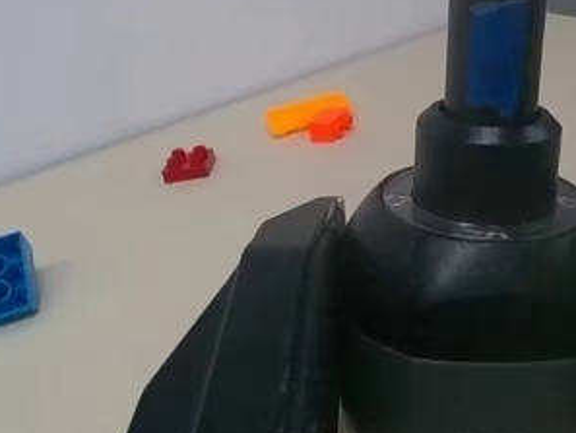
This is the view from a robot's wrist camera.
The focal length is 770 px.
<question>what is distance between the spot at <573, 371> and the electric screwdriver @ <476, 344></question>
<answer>1.1 centimetres</answer>
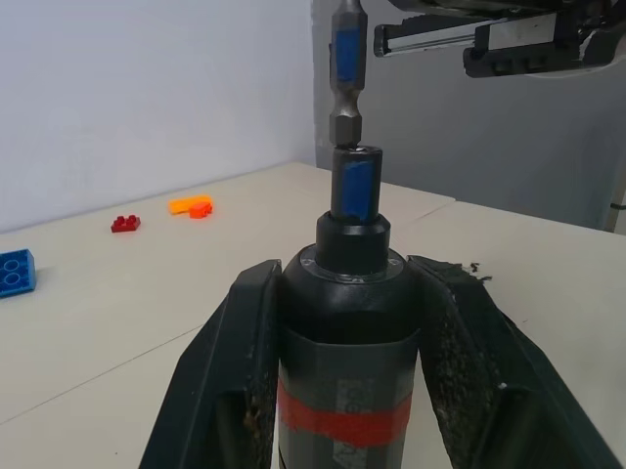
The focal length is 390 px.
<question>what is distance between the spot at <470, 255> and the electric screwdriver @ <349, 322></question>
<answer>39.2 centimetres</answer>
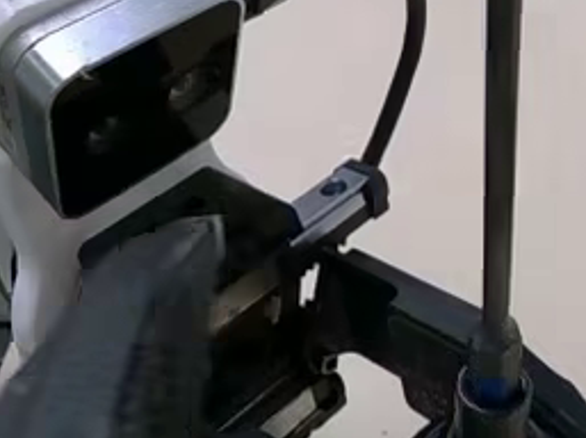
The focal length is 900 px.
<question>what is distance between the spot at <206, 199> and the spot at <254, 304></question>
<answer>2.4 centimetres</answer>
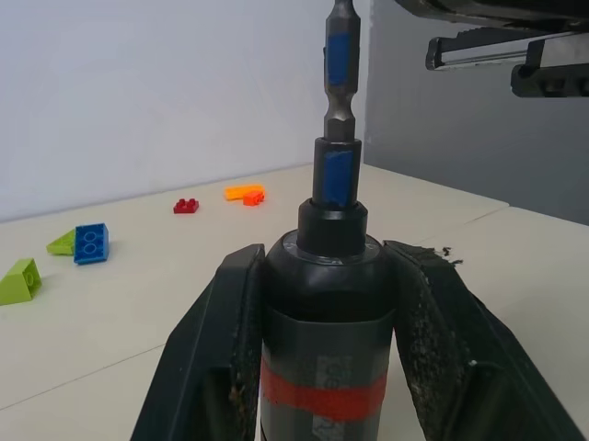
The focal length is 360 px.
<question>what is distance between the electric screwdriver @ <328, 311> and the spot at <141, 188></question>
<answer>62.4 centimetres</answer>
